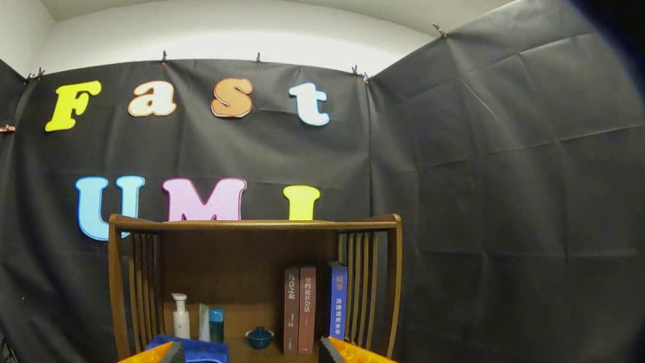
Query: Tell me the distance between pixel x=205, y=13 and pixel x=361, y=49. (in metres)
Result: Pixel x=361, y=49 lies at a distance from pixel x=205, y=13 of about 0.985 m.
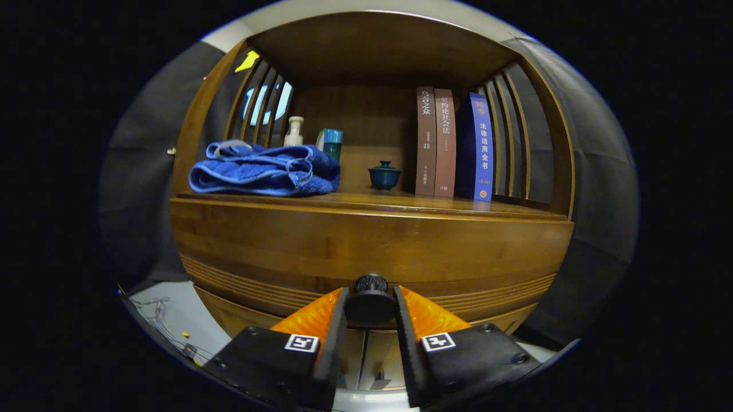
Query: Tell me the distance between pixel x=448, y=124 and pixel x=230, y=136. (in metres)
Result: Pixel x=230, y=136 lies at a distance from pixel x=448, y=124 of about 0.403 m.
